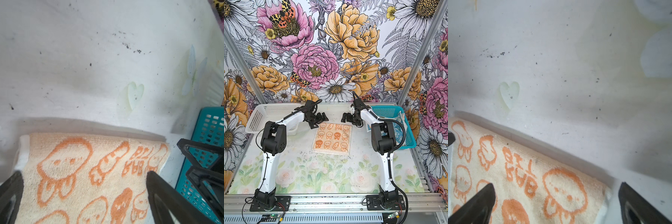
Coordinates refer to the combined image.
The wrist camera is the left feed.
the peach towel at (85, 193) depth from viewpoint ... 13.8 cm
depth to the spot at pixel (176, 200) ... 7.7 cm
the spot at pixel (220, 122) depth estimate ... 34.4 cm
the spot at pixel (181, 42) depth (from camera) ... 22.0 cm
